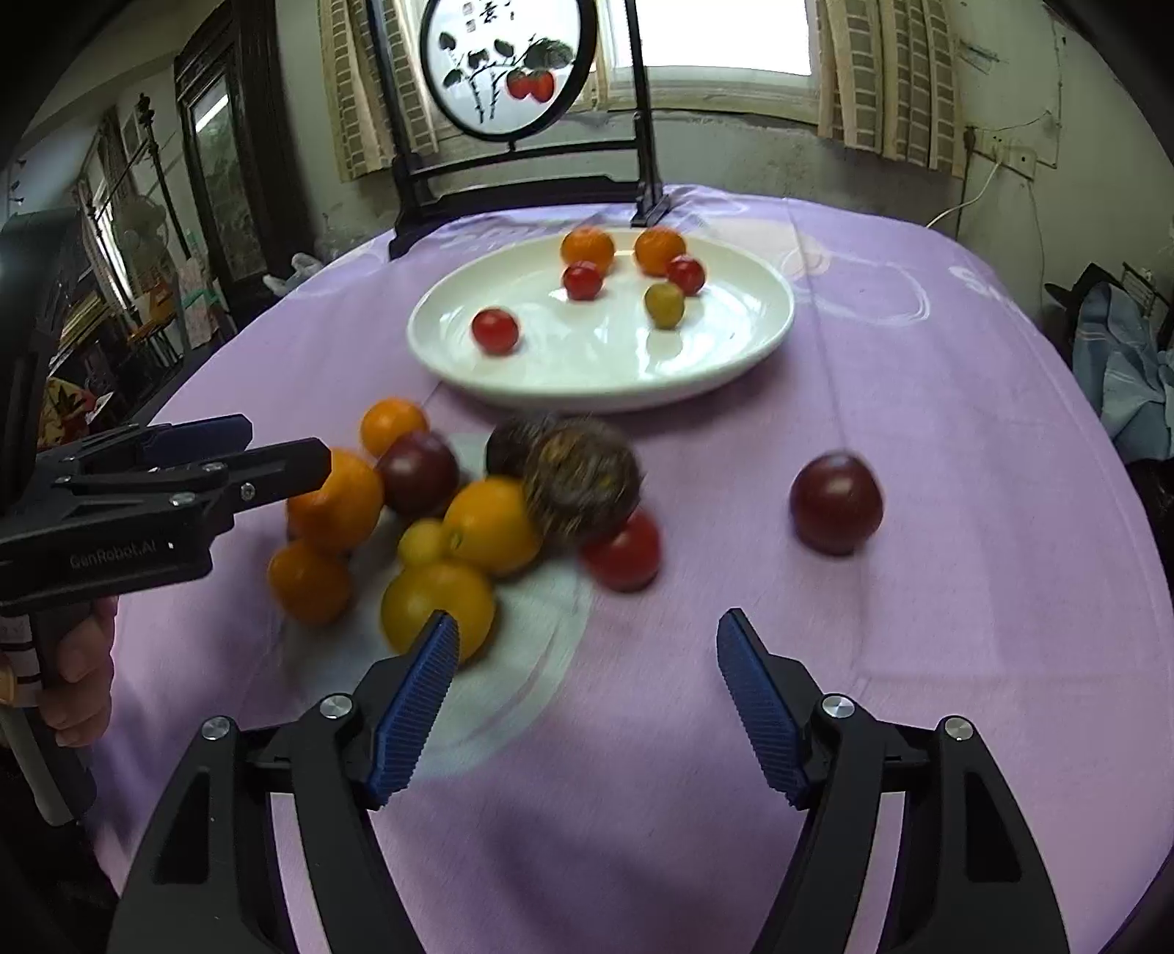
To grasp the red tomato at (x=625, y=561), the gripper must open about 2.7 cm.
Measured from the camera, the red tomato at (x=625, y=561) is 15.5 cm away.
